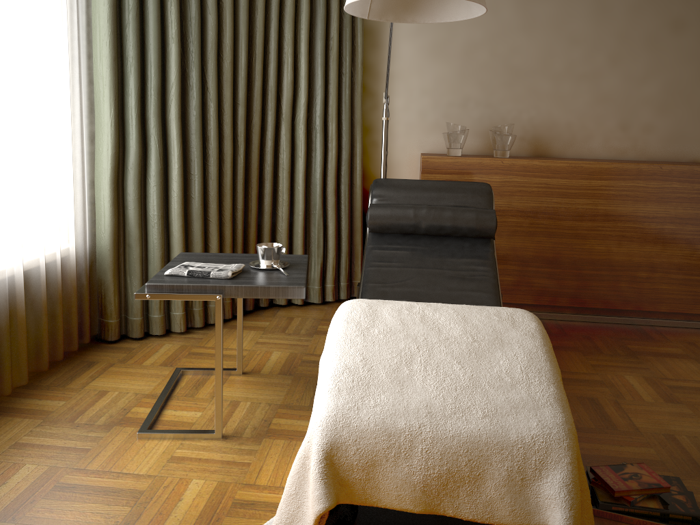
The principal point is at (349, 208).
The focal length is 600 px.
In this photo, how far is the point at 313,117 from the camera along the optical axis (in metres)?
3.41

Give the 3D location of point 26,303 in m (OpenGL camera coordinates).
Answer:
(-1.26, -0.37, -2.35)

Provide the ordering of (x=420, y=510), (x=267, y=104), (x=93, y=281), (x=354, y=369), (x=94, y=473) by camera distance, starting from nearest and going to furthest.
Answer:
(x=420, y=510) < (x=354, y=369) < (x=94, y=473) < (x=93, y=281) < (x=267, y=104)

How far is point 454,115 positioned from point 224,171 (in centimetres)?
150

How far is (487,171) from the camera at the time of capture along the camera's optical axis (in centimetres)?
333

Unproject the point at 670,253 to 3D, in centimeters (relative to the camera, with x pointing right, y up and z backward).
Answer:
(174, -25, -329)

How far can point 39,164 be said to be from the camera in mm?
2308

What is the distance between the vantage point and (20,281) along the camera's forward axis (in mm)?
2230

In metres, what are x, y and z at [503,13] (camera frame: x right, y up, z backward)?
(0.92, 1.17, -3.64)

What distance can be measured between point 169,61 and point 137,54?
0.15m

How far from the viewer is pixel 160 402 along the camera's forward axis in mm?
2211

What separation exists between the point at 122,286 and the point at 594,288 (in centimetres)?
249

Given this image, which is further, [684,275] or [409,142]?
[409,142]

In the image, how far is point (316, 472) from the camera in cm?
136

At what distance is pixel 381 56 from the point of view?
3744 mm

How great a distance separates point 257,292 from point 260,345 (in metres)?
0.98

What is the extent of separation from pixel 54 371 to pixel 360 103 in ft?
6.93

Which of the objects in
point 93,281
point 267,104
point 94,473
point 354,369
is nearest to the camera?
point 354,369

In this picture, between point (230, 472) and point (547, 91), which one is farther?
point (547, 91)

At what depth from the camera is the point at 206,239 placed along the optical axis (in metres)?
3.06

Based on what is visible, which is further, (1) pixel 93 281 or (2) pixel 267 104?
(2) pixel 267 104

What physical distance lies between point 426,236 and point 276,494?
134 centimetres

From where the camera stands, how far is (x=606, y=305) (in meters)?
3.36
